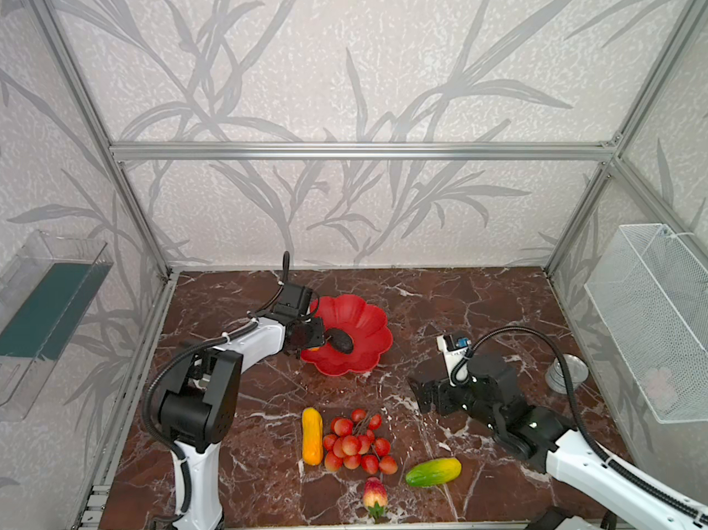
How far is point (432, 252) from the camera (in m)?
1.246
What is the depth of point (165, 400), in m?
0.548
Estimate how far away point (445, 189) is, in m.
1.080
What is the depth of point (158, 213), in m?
1.112
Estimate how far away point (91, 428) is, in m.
0.929
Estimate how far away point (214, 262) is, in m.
1.261
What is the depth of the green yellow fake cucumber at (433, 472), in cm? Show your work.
Endpoints: (405, 477), (461, 466)
Actual span ≈ 11.9 cm
Span in the image = sqrt((461 - 405)^2 + (477 - 466)^2) = 57 px
Focal length ≈ 410 px
Depth = focal length * actual span / span in the image = 410 * 11.9 / 57 = 85.6 cm
